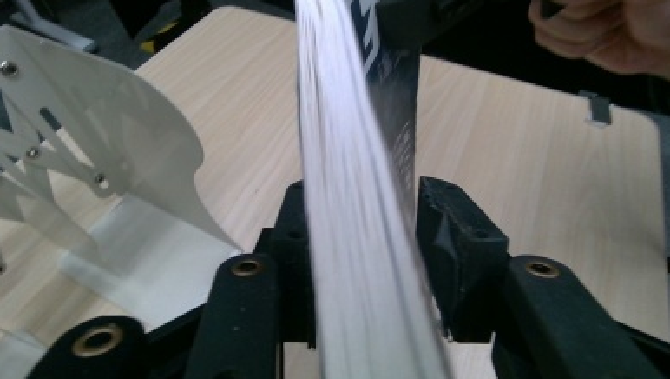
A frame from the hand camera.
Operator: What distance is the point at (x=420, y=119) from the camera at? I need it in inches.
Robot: I'd estimate 16.7 in.
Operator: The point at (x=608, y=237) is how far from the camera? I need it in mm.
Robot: Roughly 332 mm from the viewpoint.
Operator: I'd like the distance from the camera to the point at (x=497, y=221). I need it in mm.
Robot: I'd estimate 343 mm.
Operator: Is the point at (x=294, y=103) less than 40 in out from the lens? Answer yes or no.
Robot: Yes.
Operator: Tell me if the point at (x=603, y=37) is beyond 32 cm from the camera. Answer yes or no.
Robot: No.
